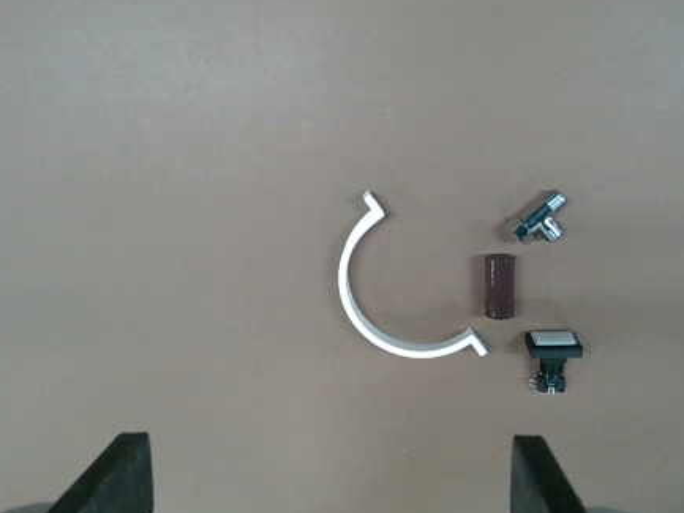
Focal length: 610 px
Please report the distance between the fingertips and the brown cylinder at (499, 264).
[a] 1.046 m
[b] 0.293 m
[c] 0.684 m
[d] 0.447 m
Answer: d
